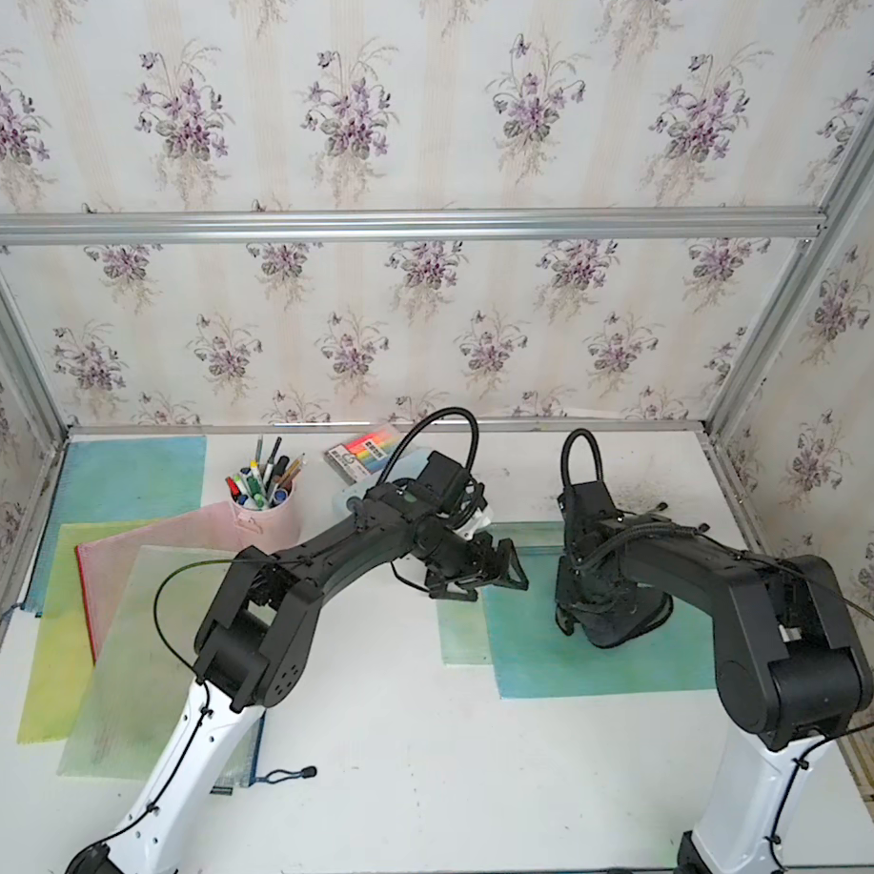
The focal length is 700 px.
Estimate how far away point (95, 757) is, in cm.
85.4
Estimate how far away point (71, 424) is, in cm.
126.0
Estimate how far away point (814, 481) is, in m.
1.049
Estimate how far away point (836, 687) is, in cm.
52.2
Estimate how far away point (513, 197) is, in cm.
97.9
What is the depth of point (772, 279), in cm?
105.0
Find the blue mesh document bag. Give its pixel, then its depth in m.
(99, 481), 1.160 m
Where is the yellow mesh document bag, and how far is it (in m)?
(61, 666), 0.941 m
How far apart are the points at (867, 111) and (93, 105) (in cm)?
97.2
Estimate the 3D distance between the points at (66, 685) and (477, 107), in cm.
92.3
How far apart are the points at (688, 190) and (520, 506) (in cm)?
51.2
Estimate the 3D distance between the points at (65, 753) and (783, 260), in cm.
120.2
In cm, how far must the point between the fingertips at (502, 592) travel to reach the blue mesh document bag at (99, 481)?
68.1
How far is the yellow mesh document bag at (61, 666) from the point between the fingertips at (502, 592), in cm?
61.2
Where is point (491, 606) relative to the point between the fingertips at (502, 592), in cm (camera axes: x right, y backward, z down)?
-1.1, -3.0, 2.5
